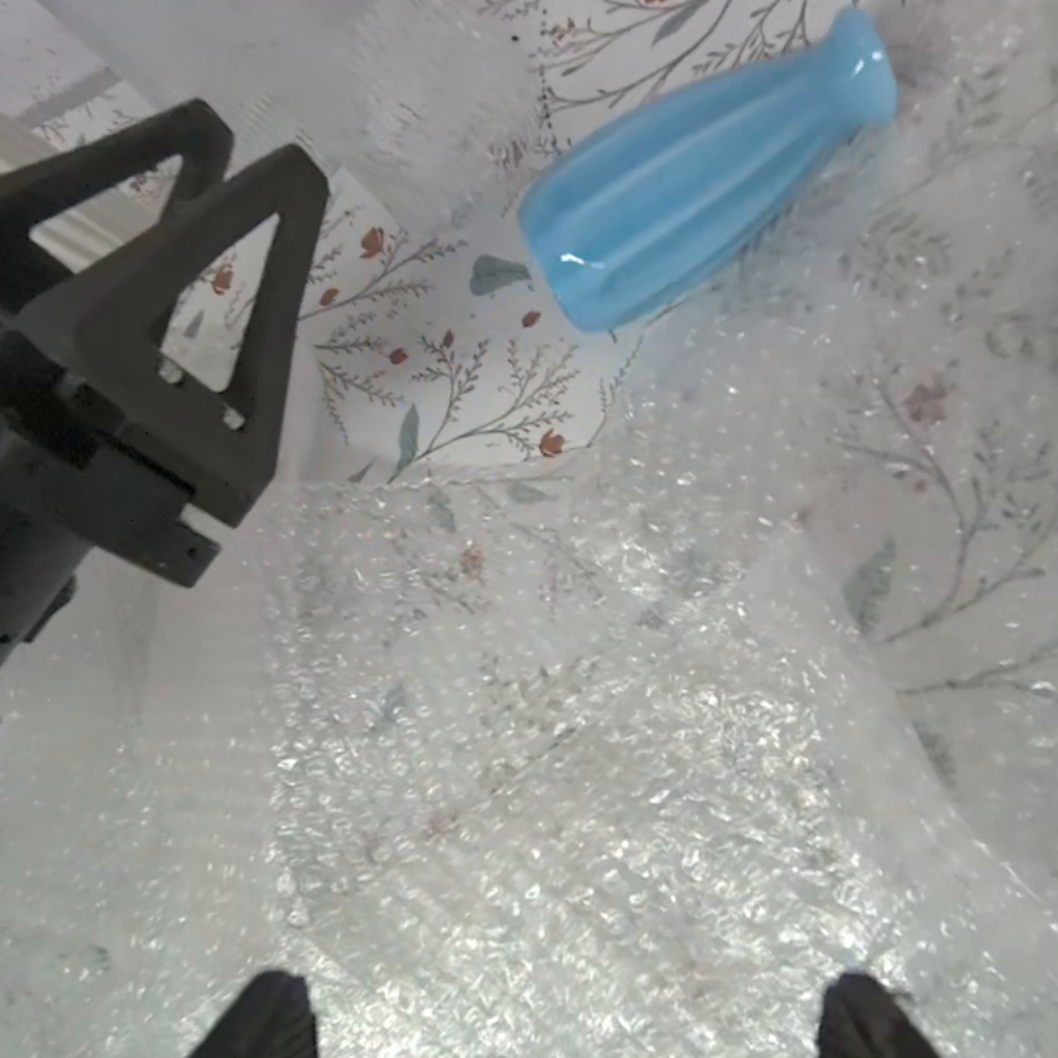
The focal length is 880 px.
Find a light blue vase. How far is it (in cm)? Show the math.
Position in the image: (665, 191)
Edges: (541, 272), (887, 60)
Size in pixels = sqrt((887 - 541)**2 + (272 - 60)**2) = 406 px
Real size ~ 13.3 cm
Depth = focal length * real size / size in pixels = 880 * 13.3 / 406 = 28.8 cm
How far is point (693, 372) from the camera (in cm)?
32.4
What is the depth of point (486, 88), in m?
0.36
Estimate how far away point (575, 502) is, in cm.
33.4
